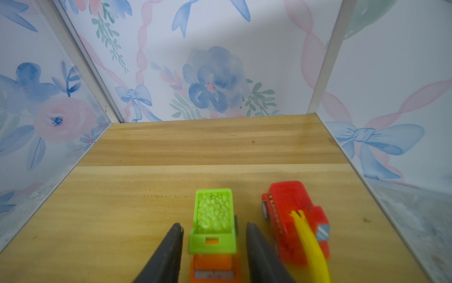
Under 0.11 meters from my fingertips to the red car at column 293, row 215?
yes
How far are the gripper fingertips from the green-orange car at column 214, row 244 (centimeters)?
Something like 1.1 centimeters.
